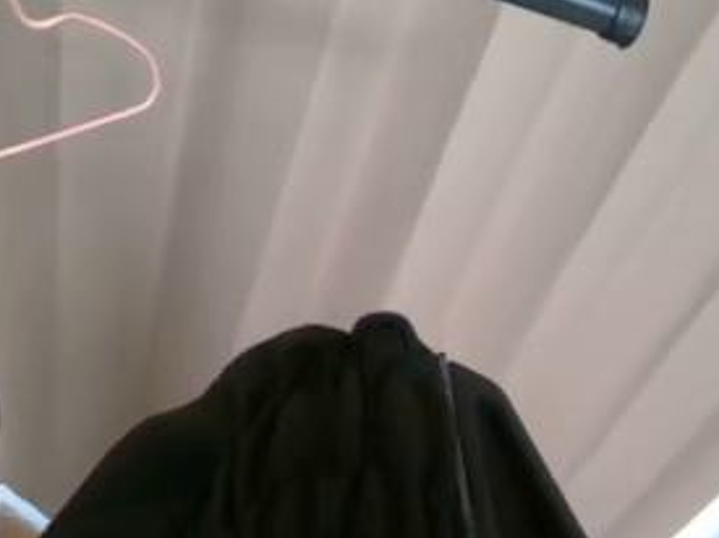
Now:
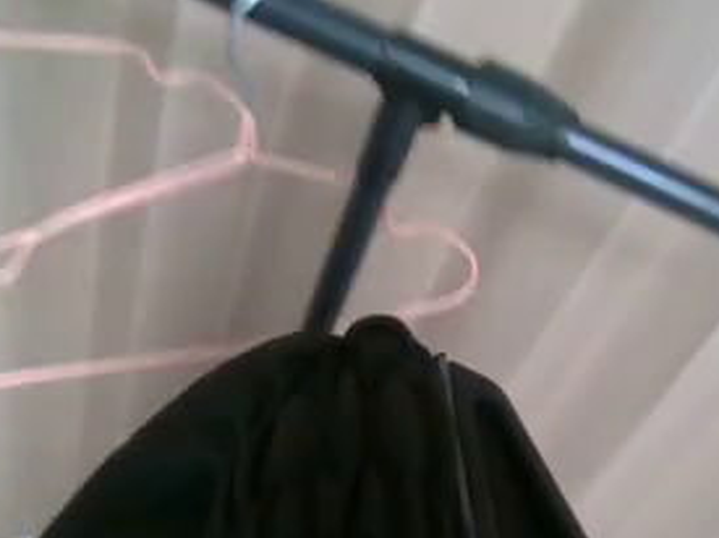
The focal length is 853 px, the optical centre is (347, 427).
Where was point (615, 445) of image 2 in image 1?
[402, 258]
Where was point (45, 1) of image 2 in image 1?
out of view
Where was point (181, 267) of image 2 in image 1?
out of view
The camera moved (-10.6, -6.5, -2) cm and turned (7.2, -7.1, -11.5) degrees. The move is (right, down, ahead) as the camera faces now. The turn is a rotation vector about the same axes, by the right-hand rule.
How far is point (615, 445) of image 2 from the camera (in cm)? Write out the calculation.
In image 1: (402, 258)
Lens distortion: small
Without the rotation = (402, 258) rotated by (-7.2, 7.1, 11.5) degrees = (529, 390)
Disparity in x = 529 - 615 = -86 px
Pixels from centre = 529 - 347 = 182 px
Depth = (focal length * move right - pixels from centre * move ahead) / disparity = (853 * (-10.6) - 182 * (-2)) / (-86) = (-9041.8 - (-364)) / (-86) = -8677.8 / (-86) = 100.9 cm
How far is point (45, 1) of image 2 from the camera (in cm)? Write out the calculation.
In image 1: out of view, so can't triangulate
Depth ~ 78.7 cm
